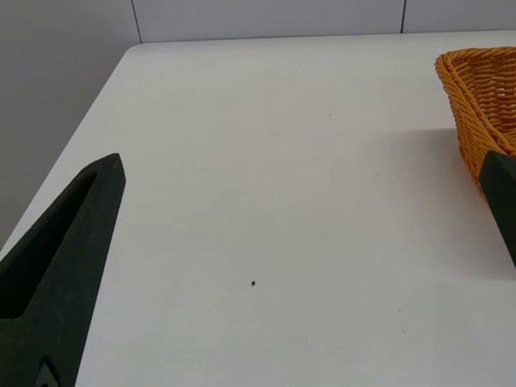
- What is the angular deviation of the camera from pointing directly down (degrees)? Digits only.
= 49
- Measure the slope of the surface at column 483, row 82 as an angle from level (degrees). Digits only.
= 74
